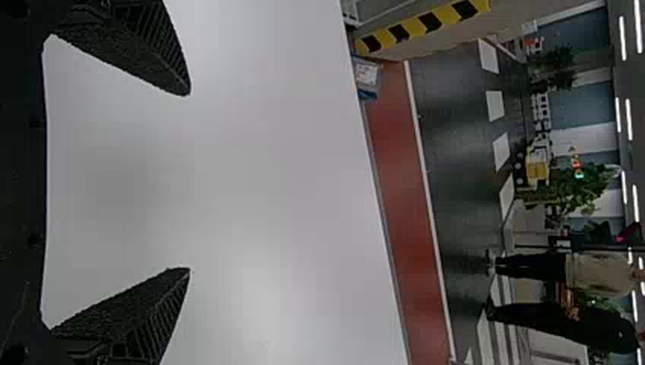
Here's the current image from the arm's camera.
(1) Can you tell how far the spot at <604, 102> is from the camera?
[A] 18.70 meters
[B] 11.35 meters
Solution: [B] 11.35 meters
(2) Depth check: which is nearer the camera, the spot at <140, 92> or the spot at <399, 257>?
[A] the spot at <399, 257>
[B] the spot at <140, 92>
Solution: [B] the spot at <140, 92>
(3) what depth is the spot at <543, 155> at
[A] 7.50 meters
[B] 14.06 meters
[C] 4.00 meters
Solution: [A] 7.50 meters
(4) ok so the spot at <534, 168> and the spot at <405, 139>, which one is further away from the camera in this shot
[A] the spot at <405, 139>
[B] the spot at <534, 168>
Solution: [B] the spot at <534, 168>
